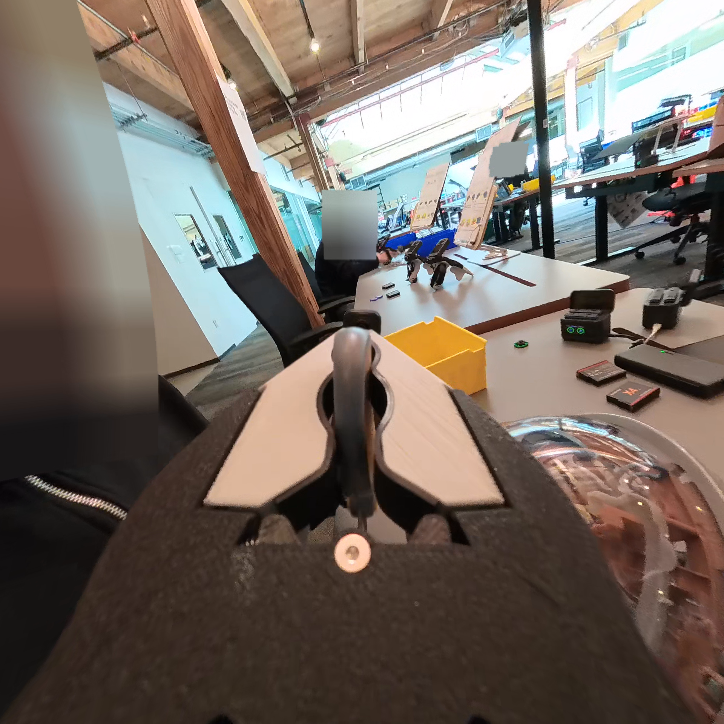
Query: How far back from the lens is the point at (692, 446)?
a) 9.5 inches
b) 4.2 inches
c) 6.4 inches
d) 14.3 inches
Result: d)
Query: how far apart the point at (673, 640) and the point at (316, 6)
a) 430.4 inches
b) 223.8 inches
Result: b)
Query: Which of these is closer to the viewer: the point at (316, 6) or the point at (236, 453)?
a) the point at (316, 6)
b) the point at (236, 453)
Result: b)
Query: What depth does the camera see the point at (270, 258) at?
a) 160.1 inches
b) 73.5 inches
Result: b)
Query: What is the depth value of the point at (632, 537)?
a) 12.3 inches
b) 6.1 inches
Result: b)
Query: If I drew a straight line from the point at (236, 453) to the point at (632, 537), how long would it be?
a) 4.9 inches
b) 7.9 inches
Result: b)
